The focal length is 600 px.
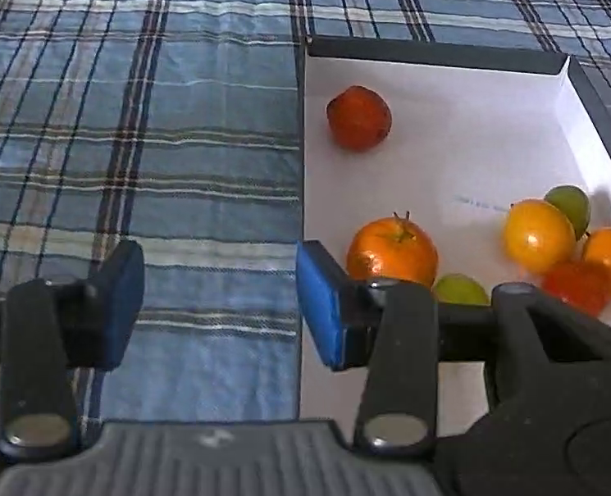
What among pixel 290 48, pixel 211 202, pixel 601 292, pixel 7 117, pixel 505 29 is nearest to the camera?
pixel 601 292

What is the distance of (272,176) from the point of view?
1.049 ft

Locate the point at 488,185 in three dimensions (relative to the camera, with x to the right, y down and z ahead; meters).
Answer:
(0.099, -0.030, 0.320)

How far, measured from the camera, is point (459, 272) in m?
0.285

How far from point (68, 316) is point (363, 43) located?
0.944ft

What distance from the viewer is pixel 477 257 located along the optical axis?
291 mm

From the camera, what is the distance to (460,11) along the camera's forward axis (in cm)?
44.0

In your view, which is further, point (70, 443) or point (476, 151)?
point (476, 151)

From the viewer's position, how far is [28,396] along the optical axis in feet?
0.210

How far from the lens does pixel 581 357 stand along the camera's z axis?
79mm

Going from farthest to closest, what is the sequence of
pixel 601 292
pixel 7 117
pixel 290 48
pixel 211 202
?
pixel 290 48 → pixel 7 117 → pixel 211 202 → pixel 601 292

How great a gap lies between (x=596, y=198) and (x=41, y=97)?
1.092 feet

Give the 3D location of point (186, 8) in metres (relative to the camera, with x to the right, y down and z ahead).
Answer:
(-0.085, -0.173, 0.413)

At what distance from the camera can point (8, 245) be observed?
10.90 inches

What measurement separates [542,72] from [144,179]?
24.7cm

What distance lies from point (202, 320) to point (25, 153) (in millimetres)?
150

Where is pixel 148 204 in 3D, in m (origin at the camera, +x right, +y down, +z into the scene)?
(-0.079, -0.021, 0.302)

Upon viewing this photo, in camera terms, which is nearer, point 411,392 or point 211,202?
point 411,392

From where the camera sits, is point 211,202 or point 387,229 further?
point 211,202

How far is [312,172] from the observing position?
0.320 m

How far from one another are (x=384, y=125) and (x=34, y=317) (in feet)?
0.858

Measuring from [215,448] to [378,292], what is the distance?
0.147ft

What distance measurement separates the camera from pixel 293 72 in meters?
0.377
